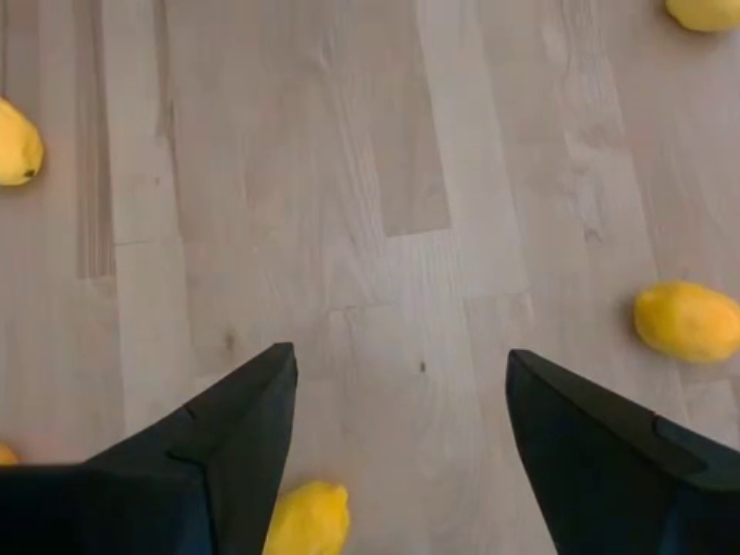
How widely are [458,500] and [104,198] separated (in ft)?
1.034

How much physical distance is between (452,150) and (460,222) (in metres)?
0.054

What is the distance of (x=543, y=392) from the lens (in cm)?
8.9

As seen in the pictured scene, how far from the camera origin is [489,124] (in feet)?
1.205

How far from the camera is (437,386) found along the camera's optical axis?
334 mm

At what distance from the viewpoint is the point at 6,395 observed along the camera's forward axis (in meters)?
0.320

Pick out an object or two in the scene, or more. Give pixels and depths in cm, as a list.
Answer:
- lemon (309, 518): 27.7 cm

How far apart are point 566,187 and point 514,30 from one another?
129 mm

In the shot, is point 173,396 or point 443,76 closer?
point 173,396

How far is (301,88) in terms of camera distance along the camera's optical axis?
14.39 inches

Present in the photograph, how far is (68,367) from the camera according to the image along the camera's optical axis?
1.066 feet

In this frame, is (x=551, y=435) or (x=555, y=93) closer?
(x=551, y=435)

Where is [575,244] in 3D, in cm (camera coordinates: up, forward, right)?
(2.3, 35.5, 14.5)

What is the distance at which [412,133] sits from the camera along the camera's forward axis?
1.193ft

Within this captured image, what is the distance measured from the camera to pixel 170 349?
33.0 cm

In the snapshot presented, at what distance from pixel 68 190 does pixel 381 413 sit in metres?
0.266

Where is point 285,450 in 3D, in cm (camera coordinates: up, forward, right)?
(-3.3, 9.5, -1.6)

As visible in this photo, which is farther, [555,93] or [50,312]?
[555,93]
